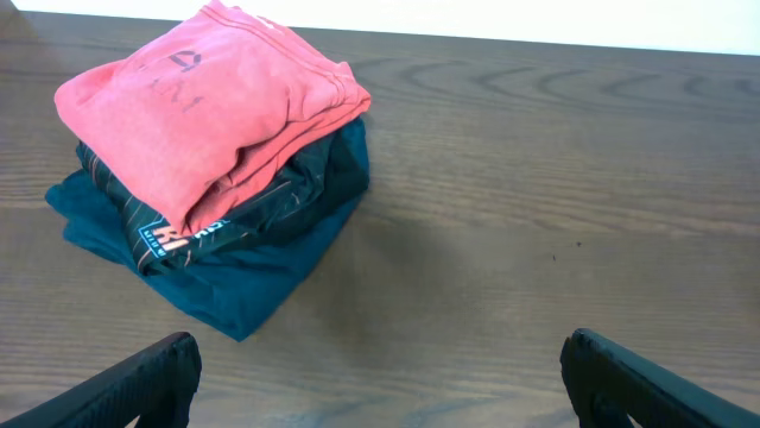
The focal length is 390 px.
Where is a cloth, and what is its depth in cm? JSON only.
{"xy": [228, 83], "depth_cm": 32.2}
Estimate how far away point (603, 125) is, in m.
0.54
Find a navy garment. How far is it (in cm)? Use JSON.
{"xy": [230, 289], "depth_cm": 33.3}
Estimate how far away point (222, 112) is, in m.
0.31
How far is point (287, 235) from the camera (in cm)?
36.4
